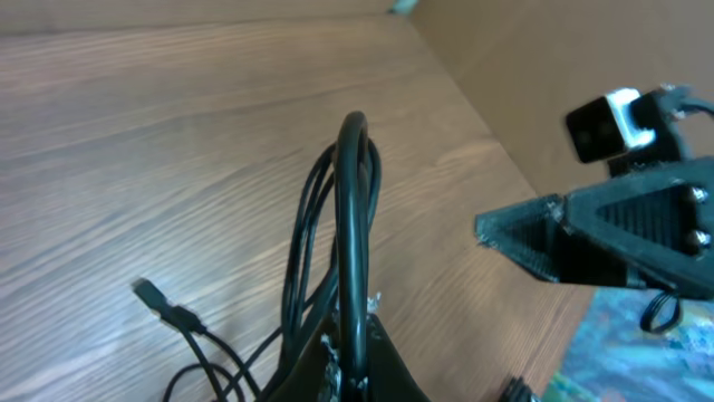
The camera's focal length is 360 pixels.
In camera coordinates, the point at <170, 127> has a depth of 473 millimetres.
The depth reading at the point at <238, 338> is 405 millimetres.
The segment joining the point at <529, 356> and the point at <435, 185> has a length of 335 millimetres.
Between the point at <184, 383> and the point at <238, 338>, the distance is 66 millimetres.
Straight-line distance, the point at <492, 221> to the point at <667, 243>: 98 millimetres.
